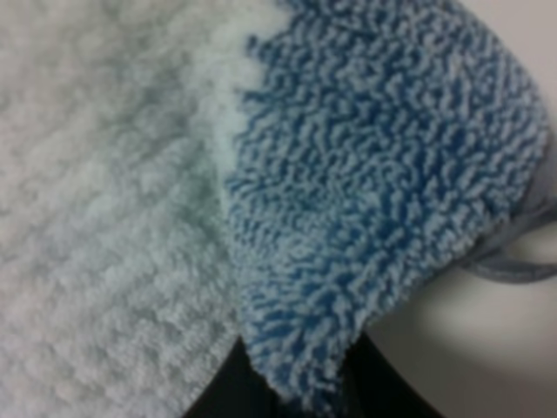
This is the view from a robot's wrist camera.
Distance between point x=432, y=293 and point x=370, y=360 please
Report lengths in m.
~0.039 meters
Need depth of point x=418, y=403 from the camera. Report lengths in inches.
~3.1 inches
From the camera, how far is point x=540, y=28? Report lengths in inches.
~4.3 inches
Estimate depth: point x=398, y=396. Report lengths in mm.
~80 millimeters
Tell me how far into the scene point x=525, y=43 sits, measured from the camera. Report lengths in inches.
~4.4 inches
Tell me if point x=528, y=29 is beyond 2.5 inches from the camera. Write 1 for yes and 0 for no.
1
